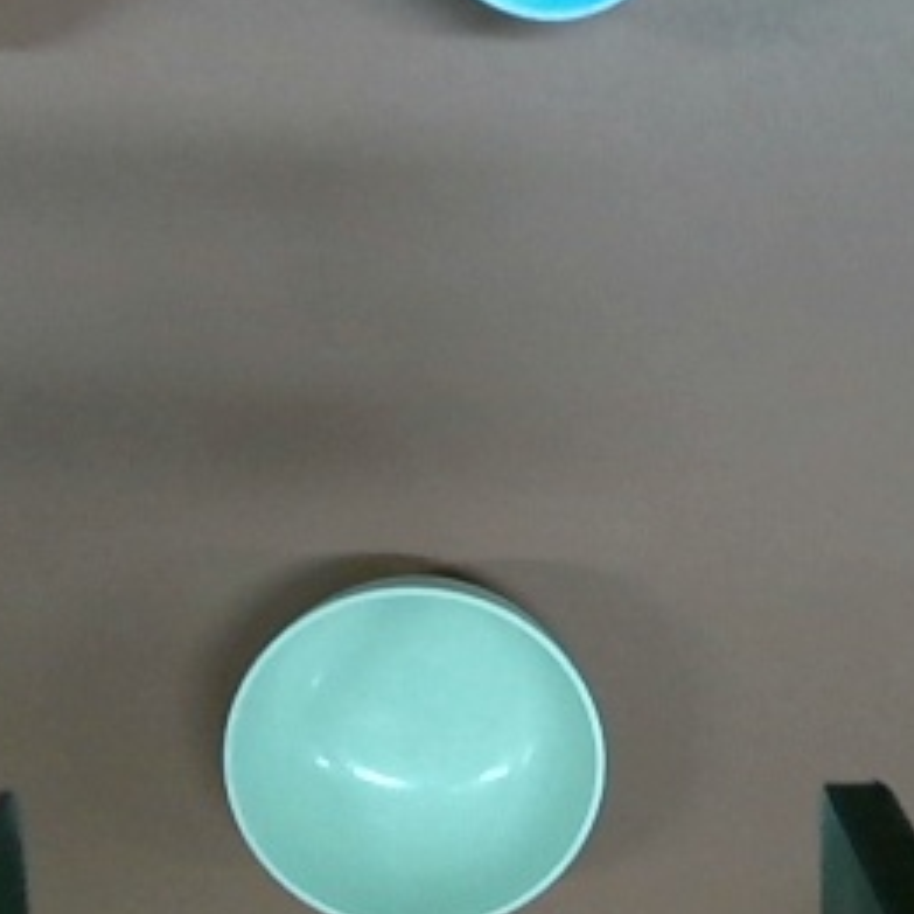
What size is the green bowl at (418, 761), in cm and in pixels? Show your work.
Physical span ≈ 13.2 cm
Edges: (276, 875), (553, 644)
Apparent span = √((553 - 276)² + (875 - 644)²) = 361 px
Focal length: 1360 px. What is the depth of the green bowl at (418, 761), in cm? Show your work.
Depth = focal length × physical span / apparent span = 1360 × 13.2 / 361 = 49.7 cm
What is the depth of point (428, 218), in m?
0.49
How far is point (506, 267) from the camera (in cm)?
49.8
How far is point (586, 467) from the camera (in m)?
0.51
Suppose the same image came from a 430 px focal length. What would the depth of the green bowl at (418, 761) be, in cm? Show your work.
Depth = focal length × physical span / apparent span = 430 × 13.2 / 361 = 15.7 cm
